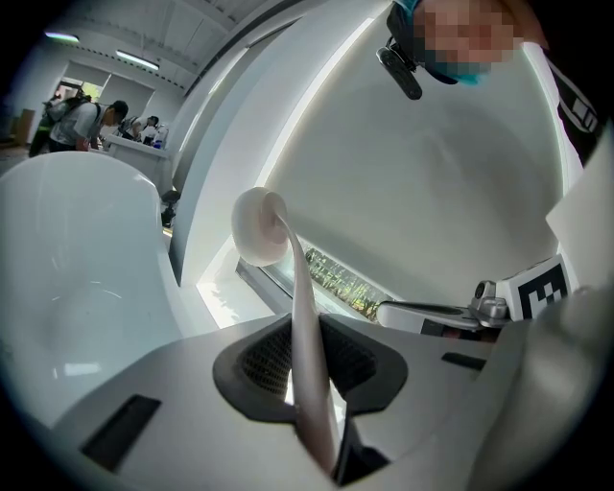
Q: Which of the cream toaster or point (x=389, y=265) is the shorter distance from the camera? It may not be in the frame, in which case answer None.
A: None
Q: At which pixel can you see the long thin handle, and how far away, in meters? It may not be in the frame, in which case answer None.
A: (x=310, y=355), 0.079 m
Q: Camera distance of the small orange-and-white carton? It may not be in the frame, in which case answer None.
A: None
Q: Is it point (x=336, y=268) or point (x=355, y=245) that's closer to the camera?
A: Point (x=355, y=245).
